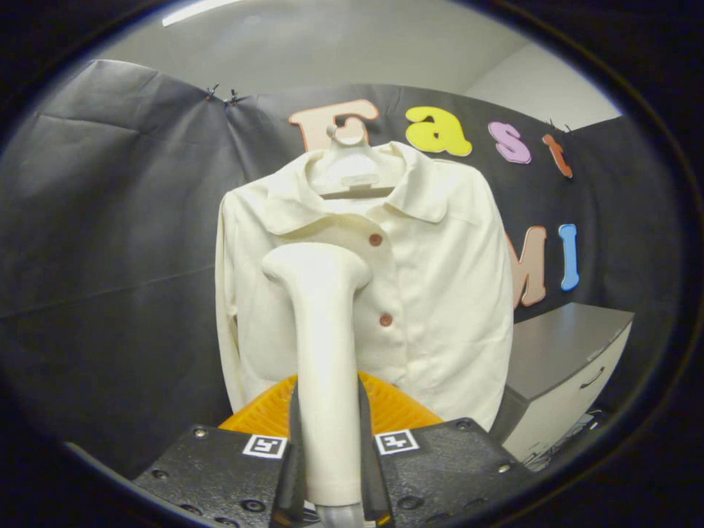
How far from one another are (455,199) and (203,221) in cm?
51.4

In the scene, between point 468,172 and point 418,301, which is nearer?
point 418,301

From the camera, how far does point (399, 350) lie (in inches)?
9.89

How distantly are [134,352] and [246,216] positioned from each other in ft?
1.08

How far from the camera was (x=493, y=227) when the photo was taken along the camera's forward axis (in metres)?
0.28

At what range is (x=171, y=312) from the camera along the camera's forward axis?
1.134 feet

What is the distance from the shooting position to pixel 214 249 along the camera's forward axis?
48.1cm

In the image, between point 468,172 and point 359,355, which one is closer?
point 359,355

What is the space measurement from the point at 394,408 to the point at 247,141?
841 mm

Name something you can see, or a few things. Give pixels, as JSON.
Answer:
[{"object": "grey cabinet", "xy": [561, 367]}, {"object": "pale hanger", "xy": [350, 170]}, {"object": "cream garment steamer", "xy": [323, 345]}, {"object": "cream button-front shirt", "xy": [370, 286]}]

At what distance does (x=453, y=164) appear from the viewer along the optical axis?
1.020ft

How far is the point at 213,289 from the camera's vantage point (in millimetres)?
446

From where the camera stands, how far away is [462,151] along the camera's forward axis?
663mm

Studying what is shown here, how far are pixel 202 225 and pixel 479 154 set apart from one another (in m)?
0.89

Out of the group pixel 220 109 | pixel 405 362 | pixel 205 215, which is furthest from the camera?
pixel 220 109

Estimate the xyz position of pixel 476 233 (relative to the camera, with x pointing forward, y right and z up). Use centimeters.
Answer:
(27.3, 15.7, 4.5)

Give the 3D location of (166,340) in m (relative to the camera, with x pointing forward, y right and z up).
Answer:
(0.313, -0.329, -0.155)

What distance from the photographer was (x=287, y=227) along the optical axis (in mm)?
264
